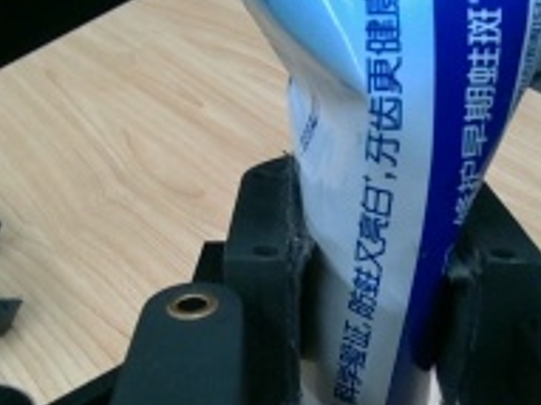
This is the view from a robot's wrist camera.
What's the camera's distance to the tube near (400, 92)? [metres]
Roughly 0.065 m

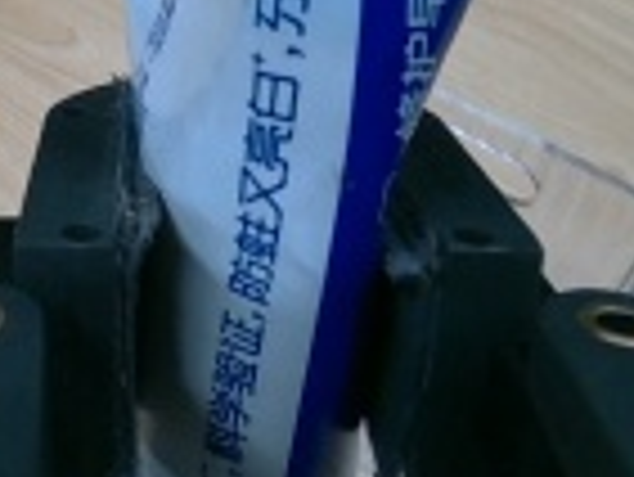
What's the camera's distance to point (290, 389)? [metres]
Roughly 0.084 m

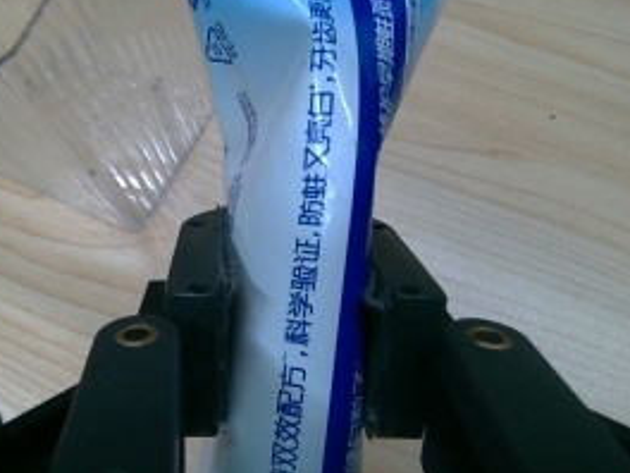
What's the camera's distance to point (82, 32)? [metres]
Roughly 0.124 m

